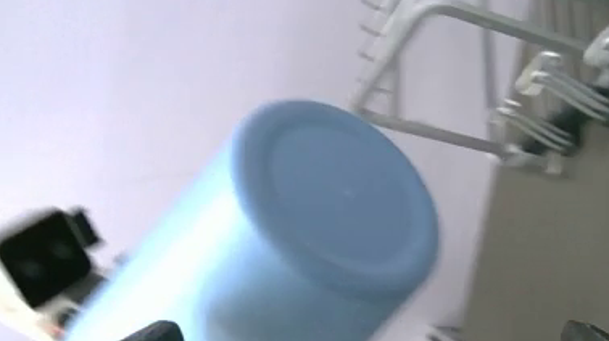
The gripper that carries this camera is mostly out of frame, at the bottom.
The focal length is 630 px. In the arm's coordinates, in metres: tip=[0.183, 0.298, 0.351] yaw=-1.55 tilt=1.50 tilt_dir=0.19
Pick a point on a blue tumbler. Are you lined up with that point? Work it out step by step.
Blue tumbler: at (302, 235)
Going straight down, the gripper lands at: (370, 333)
Error right in the picture ≈ 0.009 m, after correcting for the viewing angle (in raw pixels, the point is left of the landing spot)
Error up in the picture ≈ 0.017 m
Picture right, in the arm's axes = (cos(yaw), sin(yaw)) = (cos(-1.55), sin(-1.55)) = (0.021, -1.000)
Picture up, in the arm's axes = (-sin(yaw), cos(yaw)) = (1.000, 0.021)
Move = error right × picture right + error up × picture up = 0.009 × (0.021, -1.000) + 0.017 × (1.000, 0.021) = (0.017, -0.009) m
Goal = tip + move = (0.183, 0.298) + (0.017, -0.009) = (0.200, 0.289) m
Length of the move = √(0.017² + (-0.009)²) = 0.019 m
Lined up (within 0.02 m)? 0.019 < 0.02, so yes
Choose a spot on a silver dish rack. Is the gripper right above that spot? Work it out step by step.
Silver dish rack: at (592, 57)
Going straight down, the gripper lands at: (370, 333)
Error right in the picture ≈ -0.103 m, after correcting for the viewing angle (in raw pixels, the point is right of the landing spot)
Error up in the picture ≈ 0.278 m
Picture right, in the arm's axes = (cos(yaw), sin(yaw)) = (cos(-1.55), sin(-1.55)) = (0.021, -1.000)
Picture up, in the arm's axes = (-sin(yaw), cos(yaw)) = (1.000, 0.021)
Move = error right × picture right + error up × picture up = -0.103 × (0.021, -1.000) + 0.278 × (1.000, 0.021) = (0.276, 0.109) m
Goal = tip + move = (0.183, 0.298) + (0.276, 0.109) = (0.459, 0.407) m
Length of the move = √(0.276² + 0.109²) = 0.297 m
Lined up (within 0.02 m)? 0.297 ≥ 0.02, so no
